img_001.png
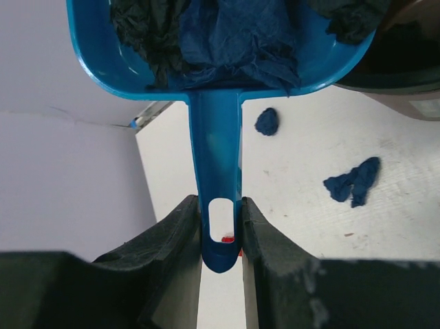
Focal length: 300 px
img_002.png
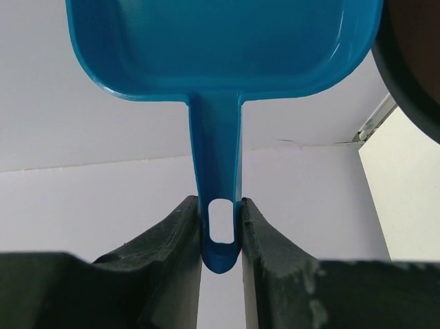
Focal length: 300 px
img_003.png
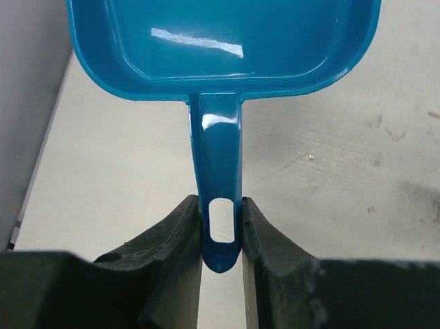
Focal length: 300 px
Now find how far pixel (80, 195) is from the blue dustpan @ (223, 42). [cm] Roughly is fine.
29 centimeters
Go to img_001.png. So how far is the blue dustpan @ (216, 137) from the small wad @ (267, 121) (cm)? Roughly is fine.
37 centimeters
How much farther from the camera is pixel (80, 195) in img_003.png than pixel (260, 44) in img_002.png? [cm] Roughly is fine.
23 centimeters
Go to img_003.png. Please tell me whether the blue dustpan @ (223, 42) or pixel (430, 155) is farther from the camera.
pixel (430, 155)
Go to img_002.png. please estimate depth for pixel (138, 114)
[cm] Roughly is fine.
57 centimeters
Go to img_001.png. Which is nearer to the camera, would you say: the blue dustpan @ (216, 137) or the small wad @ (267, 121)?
the blue dustpan
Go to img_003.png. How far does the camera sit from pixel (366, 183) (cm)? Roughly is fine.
29 centimeters
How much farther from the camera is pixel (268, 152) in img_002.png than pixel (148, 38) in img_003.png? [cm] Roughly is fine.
60 centimeters
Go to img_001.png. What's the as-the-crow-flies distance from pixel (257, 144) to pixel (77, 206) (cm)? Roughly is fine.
38 centimeters
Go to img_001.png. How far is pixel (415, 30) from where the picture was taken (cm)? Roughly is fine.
32 centimeters
